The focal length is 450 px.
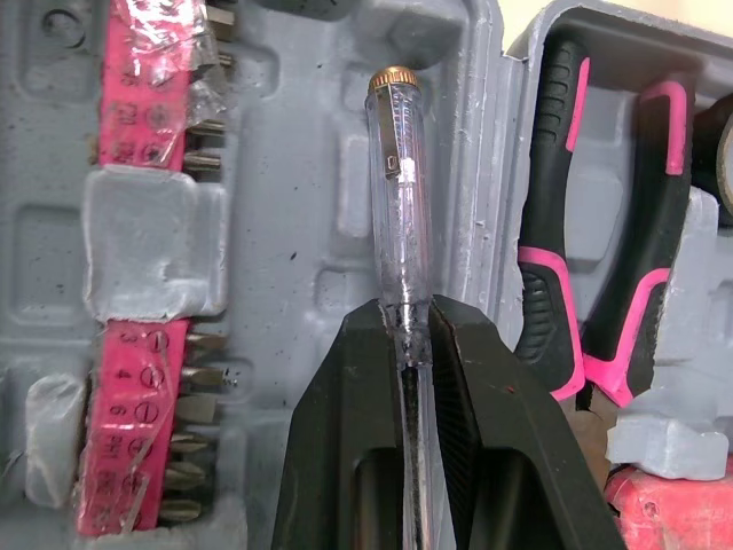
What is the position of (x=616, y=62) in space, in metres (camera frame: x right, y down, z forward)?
(0.072, -0.061, 0.127)

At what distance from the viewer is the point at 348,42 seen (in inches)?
4.29

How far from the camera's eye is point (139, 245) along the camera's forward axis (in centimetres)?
9.1

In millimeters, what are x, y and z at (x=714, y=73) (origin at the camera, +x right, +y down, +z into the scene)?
(105, -61, 134)

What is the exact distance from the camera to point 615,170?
5.28 inches

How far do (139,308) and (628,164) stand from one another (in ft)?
0.46

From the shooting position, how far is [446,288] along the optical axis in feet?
0.36

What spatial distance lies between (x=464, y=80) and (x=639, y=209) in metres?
0.07

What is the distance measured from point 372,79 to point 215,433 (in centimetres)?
9.1

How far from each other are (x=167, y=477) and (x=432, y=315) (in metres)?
0.07

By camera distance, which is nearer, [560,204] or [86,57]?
[86,57]

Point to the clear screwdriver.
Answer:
[393,194]

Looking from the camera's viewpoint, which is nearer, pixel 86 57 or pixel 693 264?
pixel 86 57

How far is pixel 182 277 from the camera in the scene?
9.4cm

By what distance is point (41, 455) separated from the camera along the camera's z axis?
89mm

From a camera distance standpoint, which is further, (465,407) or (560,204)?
(560,204)

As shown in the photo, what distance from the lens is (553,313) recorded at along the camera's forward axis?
11.9 cm

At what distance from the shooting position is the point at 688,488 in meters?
0.14
